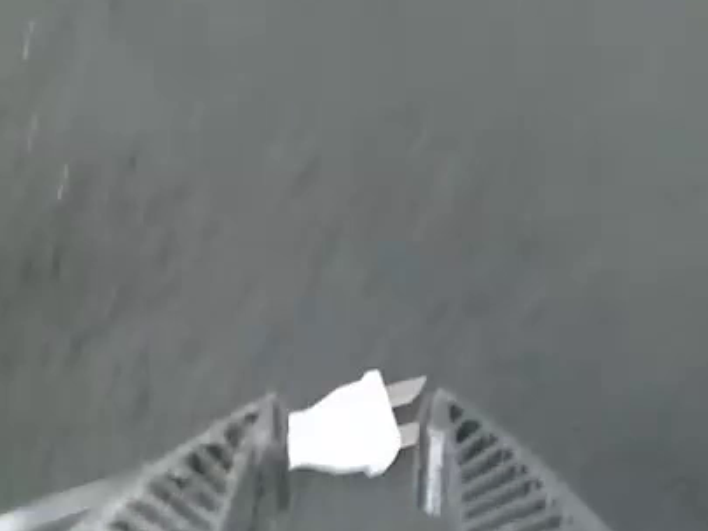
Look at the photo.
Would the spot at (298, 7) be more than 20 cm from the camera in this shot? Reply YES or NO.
YES
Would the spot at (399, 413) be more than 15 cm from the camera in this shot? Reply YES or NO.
YES
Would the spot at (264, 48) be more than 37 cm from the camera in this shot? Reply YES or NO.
NO
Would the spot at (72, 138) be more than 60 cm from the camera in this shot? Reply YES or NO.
NO
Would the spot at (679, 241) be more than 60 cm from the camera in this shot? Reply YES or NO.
NO
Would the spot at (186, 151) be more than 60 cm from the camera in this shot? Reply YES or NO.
NO
